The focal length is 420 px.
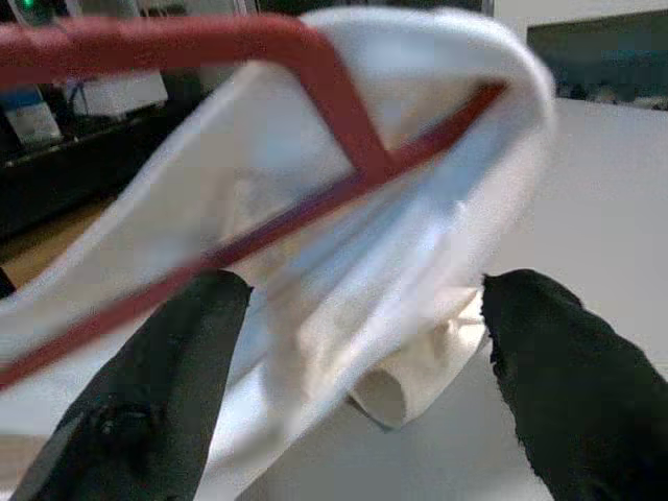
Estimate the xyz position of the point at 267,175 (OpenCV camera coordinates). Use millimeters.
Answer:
(-18, -19, 115)

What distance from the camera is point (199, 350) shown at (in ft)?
0.24

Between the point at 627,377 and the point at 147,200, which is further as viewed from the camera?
the point at 147,200

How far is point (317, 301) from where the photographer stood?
127mm

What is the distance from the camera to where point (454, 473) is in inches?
7.61

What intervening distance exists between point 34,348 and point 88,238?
37mm

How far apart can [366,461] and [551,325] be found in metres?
0.16

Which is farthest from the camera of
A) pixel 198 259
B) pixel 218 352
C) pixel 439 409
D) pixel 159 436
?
pixel 439 409

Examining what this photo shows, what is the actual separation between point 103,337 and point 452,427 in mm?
172

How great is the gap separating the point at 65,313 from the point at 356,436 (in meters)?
0.16

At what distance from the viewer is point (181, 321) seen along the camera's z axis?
0.07 m

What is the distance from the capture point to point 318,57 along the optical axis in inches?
3.24

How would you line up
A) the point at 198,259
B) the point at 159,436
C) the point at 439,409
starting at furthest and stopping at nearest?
the point at 439,409 > the point at 198,259 > the point at 159,436

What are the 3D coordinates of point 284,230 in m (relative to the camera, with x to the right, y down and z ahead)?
(-0.013, -0.004, 0.113)

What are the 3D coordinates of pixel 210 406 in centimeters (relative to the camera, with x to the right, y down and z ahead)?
(-2.2, 2.9, 7.6)

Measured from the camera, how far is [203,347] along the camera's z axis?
0.07 metres

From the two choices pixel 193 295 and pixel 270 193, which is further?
pixel 270 193

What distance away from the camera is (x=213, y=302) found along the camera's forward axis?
0.08m

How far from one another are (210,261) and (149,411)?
0.06 meters

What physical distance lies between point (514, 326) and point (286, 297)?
0.221ft

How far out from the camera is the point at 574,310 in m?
0.08

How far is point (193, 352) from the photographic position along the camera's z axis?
2.81 inches

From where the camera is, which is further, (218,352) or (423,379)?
(423,379)
